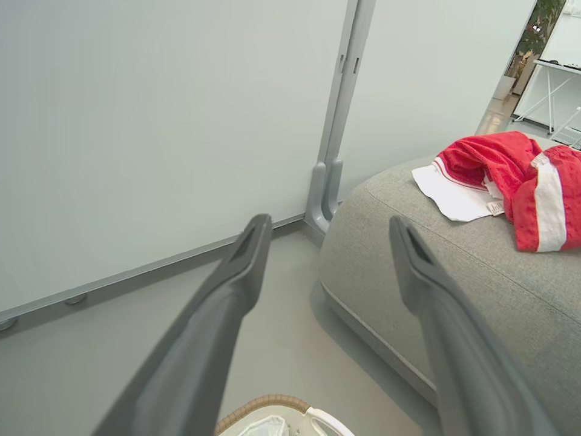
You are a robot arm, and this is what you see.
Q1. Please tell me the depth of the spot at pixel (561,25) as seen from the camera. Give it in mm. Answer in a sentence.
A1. The spot at pixel (561,25) appears at a camera distance of 2769 millimeters.

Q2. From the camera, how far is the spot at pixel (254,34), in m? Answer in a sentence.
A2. The distance between the lens and the spot at pixel (254,34) is 0.499 meters.

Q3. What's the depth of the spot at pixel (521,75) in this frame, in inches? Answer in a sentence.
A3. Along the camera's viewing axis, the spot at pixel (521,75) is 138.3 inches out.

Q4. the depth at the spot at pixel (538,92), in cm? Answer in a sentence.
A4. From the lens, the spot at pixel (538,92) is about 316.5 centimeters away.

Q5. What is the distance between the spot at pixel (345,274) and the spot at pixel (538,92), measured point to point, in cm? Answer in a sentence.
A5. The Euclidean distance from the spot at pixel (345,274) to the spot at pixel (538,92) measures 424.6 centimeters.

